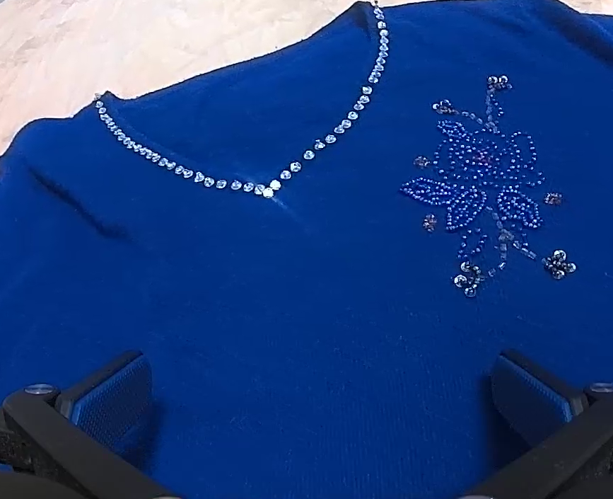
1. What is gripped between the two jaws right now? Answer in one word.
Nothing
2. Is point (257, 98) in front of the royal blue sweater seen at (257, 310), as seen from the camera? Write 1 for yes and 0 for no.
0
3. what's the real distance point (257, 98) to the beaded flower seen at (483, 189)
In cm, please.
About 14.0 cm.
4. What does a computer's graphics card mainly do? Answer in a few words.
Renders images for display
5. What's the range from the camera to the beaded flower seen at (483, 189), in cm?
The camera is 20.6 cm from the beaded flower seen at (483, 189).
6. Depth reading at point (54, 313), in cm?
It's about 22.3 cm away.
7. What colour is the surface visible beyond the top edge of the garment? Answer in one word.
Beige
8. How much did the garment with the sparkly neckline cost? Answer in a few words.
Can't tell from the photo
